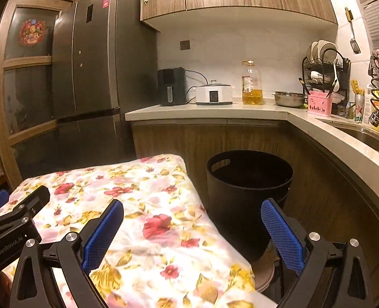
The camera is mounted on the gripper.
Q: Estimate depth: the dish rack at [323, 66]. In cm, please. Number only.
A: 72.3
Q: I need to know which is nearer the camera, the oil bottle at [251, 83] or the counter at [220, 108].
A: counter
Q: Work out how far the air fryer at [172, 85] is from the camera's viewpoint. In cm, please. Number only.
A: 118.7
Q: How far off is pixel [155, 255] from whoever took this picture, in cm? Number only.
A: 25.1
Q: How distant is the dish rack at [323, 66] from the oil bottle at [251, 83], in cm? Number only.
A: 55.9
